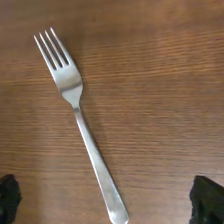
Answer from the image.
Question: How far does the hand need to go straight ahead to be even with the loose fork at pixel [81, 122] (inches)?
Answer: The approach-axis offset between the TCP and the loose fork at pixel [81, 122] is 4.1 inches.

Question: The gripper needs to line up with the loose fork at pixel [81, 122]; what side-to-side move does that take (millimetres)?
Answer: The side offset from the fingertips to the loose fork at pixel [81, 122] works out to 22 millimetres to the left.

